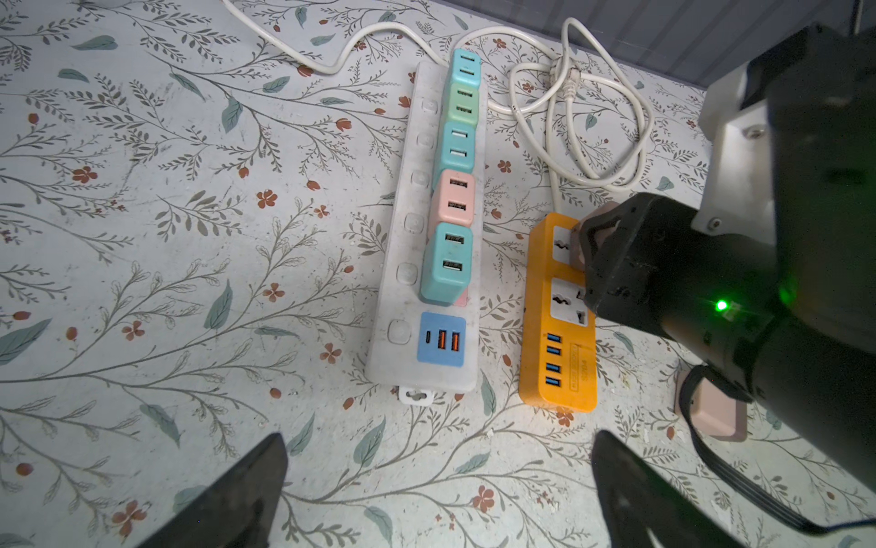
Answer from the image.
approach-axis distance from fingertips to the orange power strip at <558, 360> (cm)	11.8
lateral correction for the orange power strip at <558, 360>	right
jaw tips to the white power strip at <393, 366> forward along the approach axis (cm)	9.6
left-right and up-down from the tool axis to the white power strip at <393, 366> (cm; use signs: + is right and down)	-2.9, 5.8
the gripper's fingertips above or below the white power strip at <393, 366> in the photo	below
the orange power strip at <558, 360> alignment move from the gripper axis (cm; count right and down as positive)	9.2, 7.3
